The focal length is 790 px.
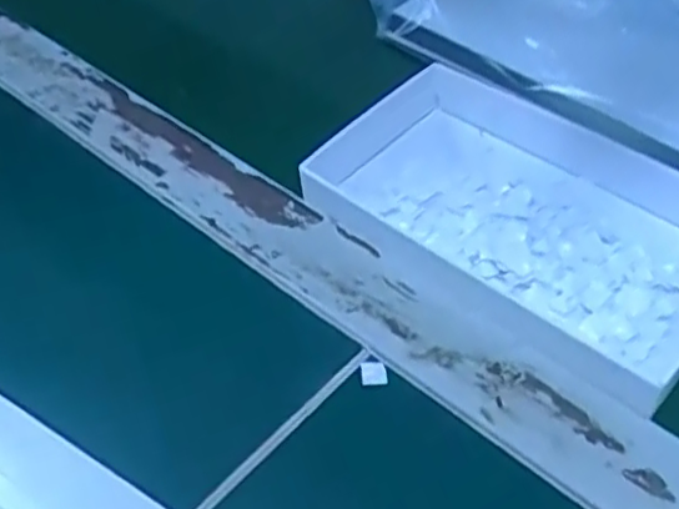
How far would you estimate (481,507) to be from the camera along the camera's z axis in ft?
0.841

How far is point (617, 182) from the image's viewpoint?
352mm

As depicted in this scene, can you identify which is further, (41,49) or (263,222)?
(41,49)

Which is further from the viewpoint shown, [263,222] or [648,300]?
[263,222]

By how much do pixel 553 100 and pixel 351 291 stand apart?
143mm

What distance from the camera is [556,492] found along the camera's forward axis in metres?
0.255

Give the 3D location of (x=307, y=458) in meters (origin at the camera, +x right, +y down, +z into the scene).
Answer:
(-0.011, 0.071, 0.274)

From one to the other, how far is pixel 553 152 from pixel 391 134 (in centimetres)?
7.8

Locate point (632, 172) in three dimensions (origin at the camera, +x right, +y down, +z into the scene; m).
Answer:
(0.133, -0.037, 0.353)

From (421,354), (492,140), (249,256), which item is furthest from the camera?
(492,140)

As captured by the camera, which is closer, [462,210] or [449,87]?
[462,210]

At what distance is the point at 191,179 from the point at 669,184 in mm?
218

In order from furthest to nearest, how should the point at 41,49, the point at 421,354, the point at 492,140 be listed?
the point at 41,49, the point at 492,140, the point at 421,354

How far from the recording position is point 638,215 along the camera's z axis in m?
0.339

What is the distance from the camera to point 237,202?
1.178ft

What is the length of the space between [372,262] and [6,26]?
0.915 feet

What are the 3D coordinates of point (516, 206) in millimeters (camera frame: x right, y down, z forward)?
(78, -21, 346)

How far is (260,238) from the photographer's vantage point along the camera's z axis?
34.3 cm

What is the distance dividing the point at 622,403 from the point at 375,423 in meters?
0.089

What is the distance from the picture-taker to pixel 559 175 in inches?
14.04

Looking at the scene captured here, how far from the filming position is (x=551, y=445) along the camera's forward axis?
0.876 feet

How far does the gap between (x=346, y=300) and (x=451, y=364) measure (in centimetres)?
5.1

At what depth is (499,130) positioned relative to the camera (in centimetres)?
38.0
